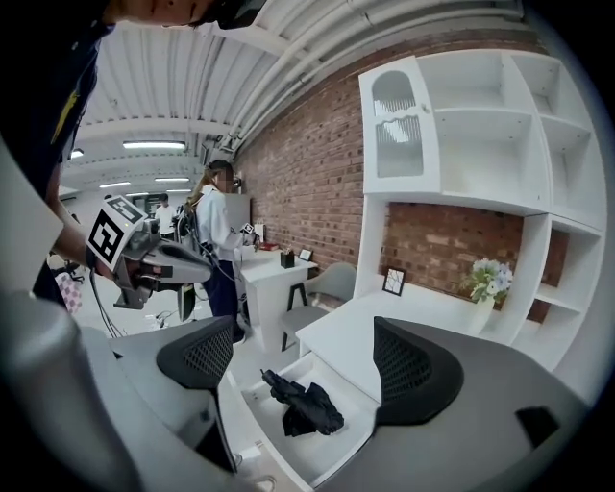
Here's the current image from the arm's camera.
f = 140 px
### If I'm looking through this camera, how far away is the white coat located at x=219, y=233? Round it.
I'd estimate 89 cm.

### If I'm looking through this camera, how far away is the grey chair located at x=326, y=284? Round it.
I'd estimate 111 cm.

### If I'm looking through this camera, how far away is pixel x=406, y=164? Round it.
I'd estimate 42 cm.

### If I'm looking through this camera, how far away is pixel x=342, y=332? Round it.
I'd estimate 46 cm.

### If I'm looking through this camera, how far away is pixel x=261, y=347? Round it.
I'd estimate 111 cm.

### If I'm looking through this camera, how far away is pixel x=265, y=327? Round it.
I'd estimate 103 cm.

